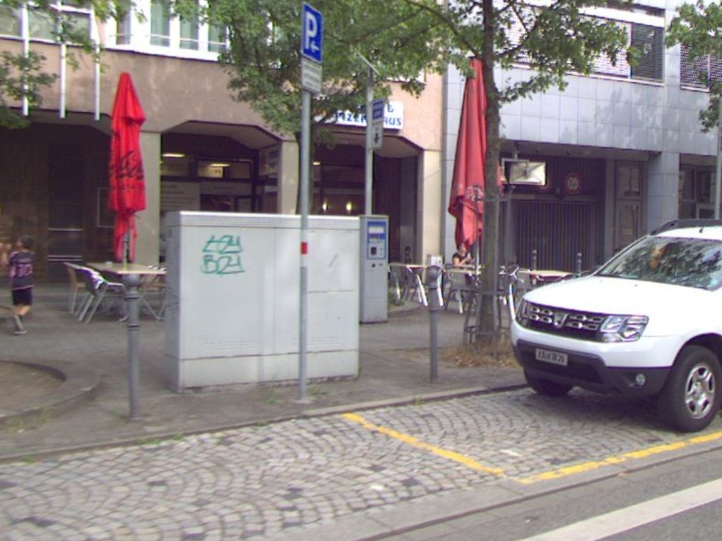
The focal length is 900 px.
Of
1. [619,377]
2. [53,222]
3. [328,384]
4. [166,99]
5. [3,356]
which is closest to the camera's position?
[619,377]

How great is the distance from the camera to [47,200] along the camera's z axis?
67.2ft

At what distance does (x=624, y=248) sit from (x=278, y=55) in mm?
9382

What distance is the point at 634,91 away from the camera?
23667 mm

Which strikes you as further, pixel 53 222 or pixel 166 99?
pixel 53 222

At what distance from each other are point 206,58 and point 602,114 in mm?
10428

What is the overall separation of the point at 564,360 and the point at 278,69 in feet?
34.0

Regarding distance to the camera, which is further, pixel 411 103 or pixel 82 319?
pixel 411 103

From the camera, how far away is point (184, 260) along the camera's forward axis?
7823 millimetres

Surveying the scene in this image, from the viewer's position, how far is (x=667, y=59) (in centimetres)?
2417

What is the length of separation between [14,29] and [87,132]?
114 inches

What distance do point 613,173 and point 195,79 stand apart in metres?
13.5

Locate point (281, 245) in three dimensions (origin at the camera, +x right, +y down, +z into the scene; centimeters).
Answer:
(-70, -22, 814)

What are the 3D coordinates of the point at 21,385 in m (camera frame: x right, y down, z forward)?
(-2.91, 0.95, 8.06)

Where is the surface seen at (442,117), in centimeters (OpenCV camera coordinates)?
(200, -357, 2158)

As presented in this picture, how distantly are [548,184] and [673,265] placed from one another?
1739 centimetres

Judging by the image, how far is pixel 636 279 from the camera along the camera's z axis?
754 centimetres

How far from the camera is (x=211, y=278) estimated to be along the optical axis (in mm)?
7942

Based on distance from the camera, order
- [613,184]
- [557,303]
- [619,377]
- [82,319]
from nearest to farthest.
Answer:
1. [619,377]
2. [557,303]
3. [82,319]
4. [613,184]

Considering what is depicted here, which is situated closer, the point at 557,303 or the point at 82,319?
the point at 557,303

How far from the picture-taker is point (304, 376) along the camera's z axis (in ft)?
27.3

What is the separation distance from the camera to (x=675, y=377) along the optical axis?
681 centimetres

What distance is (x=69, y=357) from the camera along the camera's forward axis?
979cm
